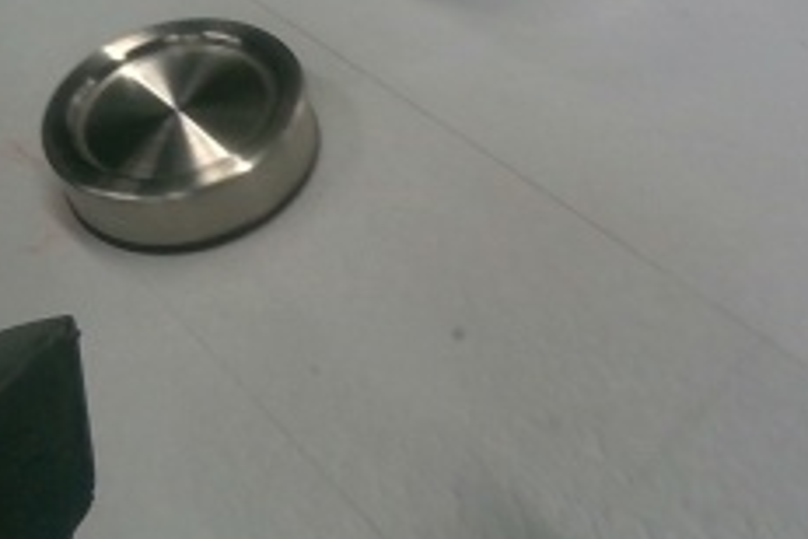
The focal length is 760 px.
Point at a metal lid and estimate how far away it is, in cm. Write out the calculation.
Position in the image: (180, 124)
Endpoints: (61, 176), (303, 95)
Apparent span = sqrt((303 - 61)**2 + (176 - 95)**2) = 255 px
True span ~ 6.5 cm
Distance from the camera = focal length * true span / apparent span = 760 * 6.5 / 255 = 19.4 cm
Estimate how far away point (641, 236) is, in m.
0.19
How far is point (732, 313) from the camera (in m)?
0.18
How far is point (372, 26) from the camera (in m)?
0.25
